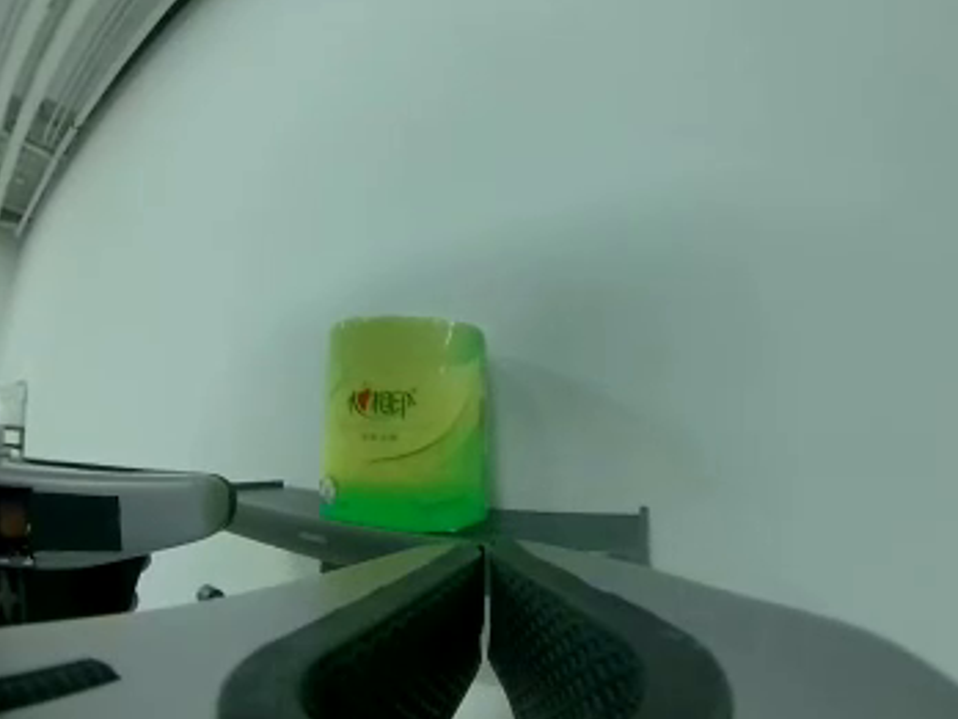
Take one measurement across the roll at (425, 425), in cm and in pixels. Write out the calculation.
True span ≈ 8.7 cm
Opposite edges: (323, 425), (488, 425)
Span in the image = 488 − 323 = 165 px
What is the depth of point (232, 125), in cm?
54.7
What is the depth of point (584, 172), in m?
0.272
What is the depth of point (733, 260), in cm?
22.0
